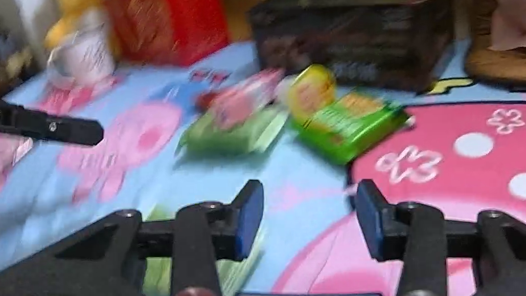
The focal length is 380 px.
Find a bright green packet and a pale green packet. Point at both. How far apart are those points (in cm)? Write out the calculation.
Bright green packet: pixel (356, 121), depth: about 28.1 cm
Pale green packet: pixel (233, 274), depth: about 19.3 cm
Offset in the image plane: about 11.1 cm
Depth offset = 28.1 - 19.3 = 8.8 cm
Total distance = sqrt(offset in the image plane^2 + depth offset^2) = sqrt(11.1^2 + 8.8^2) = 14.2 cm
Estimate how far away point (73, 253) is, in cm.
6.6
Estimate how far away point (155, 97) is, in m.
0.457
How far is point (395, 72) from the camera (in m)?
0.342
